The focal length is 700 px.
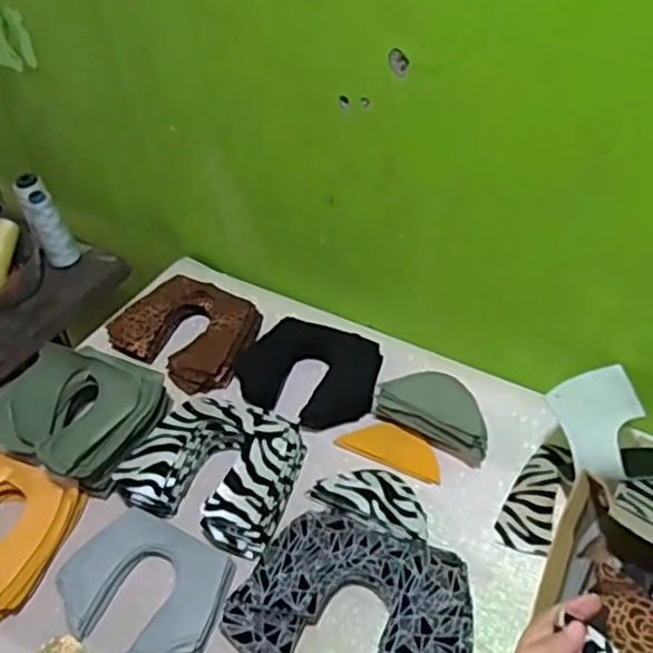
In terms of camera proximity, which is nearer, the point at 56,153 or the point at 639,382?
the point at 639,382

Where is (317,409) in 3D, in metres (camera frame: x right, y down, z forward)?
(-0.010, 0.089, 0.748)

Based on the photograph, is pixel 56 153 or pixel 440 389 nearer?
pixel 440 389

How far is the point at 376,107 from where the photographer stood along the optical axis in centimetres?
64.4

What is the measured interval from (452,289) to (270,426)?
239 millimetres

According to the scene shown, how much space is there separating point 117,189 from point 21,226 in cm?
14.2

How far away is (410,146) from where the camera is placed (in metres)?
0.644

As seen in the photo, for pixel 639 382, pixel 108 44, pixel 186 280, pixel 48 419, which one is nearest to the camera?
pixel 639 382

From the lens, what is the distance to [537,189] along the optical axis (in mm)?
613

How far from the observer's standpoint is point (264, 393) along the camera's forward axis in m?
0.794

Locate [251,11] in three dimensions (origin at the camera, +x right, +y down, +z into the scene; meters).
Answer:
(-0.071, -0.297, 0.661)

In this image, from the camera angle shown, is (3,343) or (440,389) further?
(3,343)

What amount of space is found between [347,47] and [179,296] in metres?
0.392

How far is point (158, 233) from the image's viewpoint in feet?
3.288

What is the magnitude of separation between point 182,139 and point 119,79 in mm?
111

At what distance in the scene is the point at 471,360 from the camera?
2.600 feet

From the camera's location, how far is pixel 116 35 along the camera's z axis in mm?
792

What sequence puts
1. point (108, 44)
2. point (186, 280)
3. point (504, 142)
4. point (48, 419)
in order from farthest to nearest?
1. point (186, 280)
2. point (108, 44)
3. point (48, 419)
4. point (504, 142)

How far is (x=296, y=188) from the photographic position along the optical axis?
0.769m

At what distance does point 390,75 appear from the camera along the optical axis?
0.614 meters

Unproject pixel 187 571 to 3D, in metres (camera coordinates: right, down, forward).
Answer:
(-0.126, 0.222, 0.636)

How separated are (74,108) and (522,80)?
2.135ft

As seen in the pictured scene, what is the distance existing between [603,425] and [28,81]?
84.5cm
